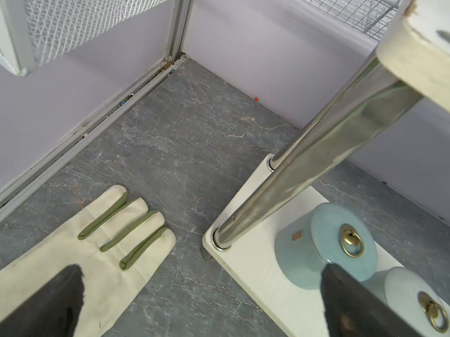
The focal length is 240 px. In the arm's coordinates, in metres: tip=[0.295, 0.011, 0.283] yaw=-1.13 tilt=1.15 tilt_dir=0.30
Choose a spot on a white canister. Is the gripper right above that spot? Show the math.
White canister: pixel (397, 285)
Where the gripper would land: (132, 321)
Gap right in the image ≈ 0.262 m
Gap up in the image ≈ 0.026 m
Image right, in the arm's axes = (cos(yaw), sin(yaw)) = (cos(-1.13), sin(-1.13)) = (0.427, -0.904)
Image up, in the arm's axes = (-sin(yaw), cos(yaw)) = (0.904, 0.427)
Move = gap right · image right + gap up · image up = 0.262 · (0.427, -0.904) + 0.026 · (0.904, 0.427) = (0.135, -0.226) m
Target = tip + move = (0.295, 0.011) + (0.135, -0.226) = (0.430, -0.215) m
Length of the move = √(0.135² + (-0.226)²) = 0.263 m
Lined up (within 0.02 m)? 0.263 ≥ 0.02, so no
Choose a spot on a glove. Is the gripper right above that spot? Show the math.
Glove: pixel (117, 240)
Where the gripper would land: (132, 321)
Gap right in the image ≈ -0.034 m
Gap up in the image ≈ 0.085 m
Image right, in the arm's axes = (cos(yaw), sin(yaw)) = (cos(-1.13), sin(-1.13)) = (0.427, -0.904)
Image up, in the arm's axes = (-sin(yaw), cos(yaw)) = (0.904, 0.427)
Move = gap right · image right + gap up · image up = -0.034 · (0.427, -0.904) + 0.085 · (0.904, 0.427) = (0.062, 0.067) m
Target = tip + move = (0.295, 0.011) + (0.062, 0.067) = (0.357, 0.078) m
Length of the move = √(0.062² + 0.067²) = 0.091 m
Lined up (within 0.02 m)? 0.091 ≥ 0.02, so no
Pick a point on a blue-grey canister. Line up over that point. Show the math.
Blue-grey canister: pixel (327, 237)
Where the gripper would land: (132, 321)
Gap right in the image ≈ 0.183 m
Gap up in the image ≈ 0.065 m
Image right, in the arm's axes = (cos(yaw), sin(yaw)) = (cos(-1.13), sin(-1.13)) = (0.427, -0.904)
Image up, in the arm's axes = (-sin(yaw), cos(yaw)) = (0.904, 0.427)
Move = gap right · image right + gap up · image up = 0.183 · (0.427, -0.904) + 0.065 · (0.904, 0.427) = (0.137, -0.138) m
Target = tip + move = (0.295, 0.011) + (0.137, -0.138) = (0.432, -0.127) m
Length of the move = √(0.137² + (-0.138)²) = 0.194 m
Lined up before moving (within 0.02 m)? 0.194 ≥ 0.02, so no
